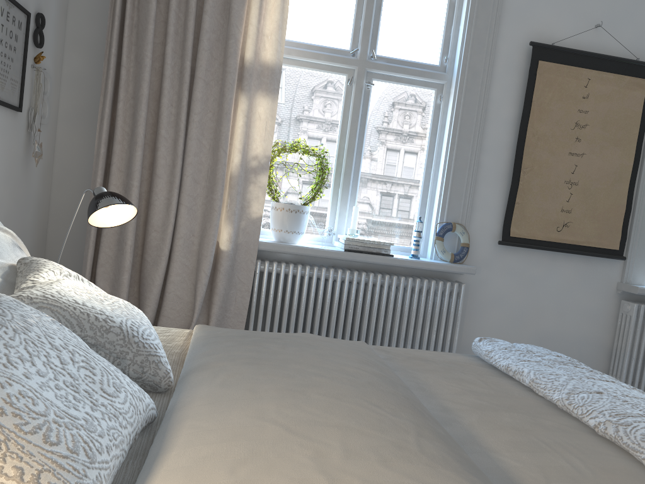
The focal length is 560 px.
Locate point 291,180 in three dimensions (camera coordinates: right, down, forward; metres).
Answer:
(-0.18, -0.41, 3.16)

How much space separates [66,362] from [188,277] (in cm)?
196

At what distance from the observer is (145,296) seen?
2.69 metres

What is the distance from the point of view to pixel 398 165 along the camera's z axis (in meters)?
3.23

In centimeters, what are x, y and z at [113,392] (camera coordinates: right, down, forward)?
(-31, 21, 83)

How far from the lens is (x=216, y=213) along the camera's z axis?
8.86 ft

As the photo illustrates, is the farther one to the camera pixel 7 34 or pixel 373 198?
pixel 373 198

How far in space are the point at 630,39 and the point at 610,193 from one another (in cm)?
88

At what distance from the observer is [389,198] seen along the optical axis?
10.6 ft

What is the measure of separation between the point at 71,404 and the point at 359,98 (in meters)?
2.66

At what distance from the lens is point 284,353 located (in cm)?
130

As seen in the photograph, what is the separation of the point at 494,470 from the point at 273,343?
0.63 m

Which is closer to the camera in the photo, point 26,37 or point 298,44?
point 26,37

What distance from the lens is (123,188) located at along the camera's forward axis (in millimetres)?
2673

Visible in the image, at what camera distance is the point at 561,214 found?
321cm

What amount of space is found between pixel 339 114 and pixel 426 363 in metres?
1.89

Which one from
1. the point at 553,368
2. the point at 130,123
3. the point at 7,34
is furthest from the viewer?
the point at 130,123

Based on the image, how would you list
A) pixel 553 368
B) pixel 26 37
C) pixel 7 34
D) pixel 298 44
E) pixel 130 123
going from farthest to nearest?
pixel 298 44, pixel 130 123, pixel 26 37, pixel 7 34, pixel 553 368

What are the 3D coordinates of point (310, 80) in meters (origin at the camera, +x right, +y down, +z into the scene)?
(-0.07, -0.96, 3.12)

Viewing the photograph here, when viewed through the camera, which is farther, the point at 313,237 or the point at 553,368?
the point at 313,237

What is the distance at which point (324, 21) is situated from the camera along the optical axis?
310cm

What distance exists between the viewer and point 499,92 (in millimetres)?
3135

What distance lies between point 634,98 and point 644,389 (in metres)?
1.69
